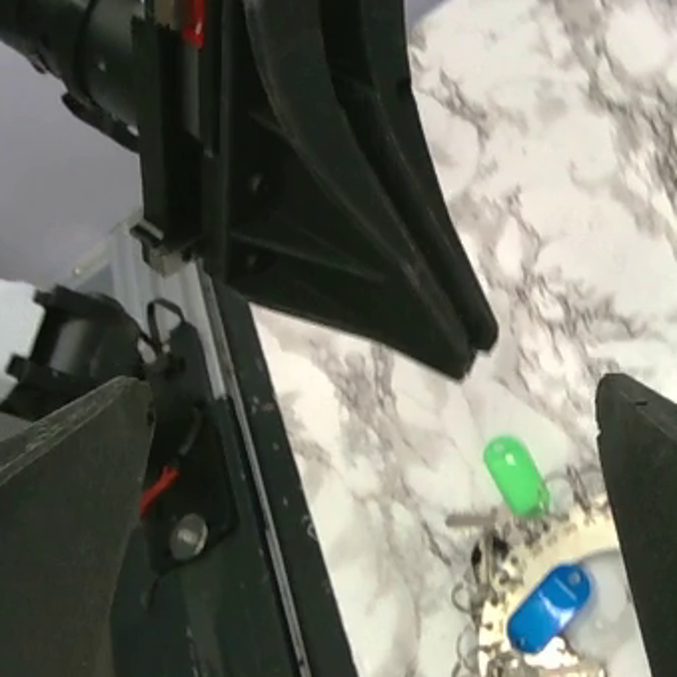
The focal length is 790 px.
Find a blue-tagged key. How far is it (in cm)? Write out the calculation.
Location: (562, 594)
Edges: (515, 647), (584, 569)
Apparent size = √((584 − 515)² + (647 − 569)²) = 104 px
Physical size ≈ 4.9 cm
Distance = focal length × physical size ÷ apparent size = 790 × 4.9 ÷ 104 = 37.2 cm
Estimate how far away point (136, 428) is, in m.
0.142
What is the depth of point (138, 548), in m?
0.541
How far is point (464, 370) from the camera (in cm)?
22.6
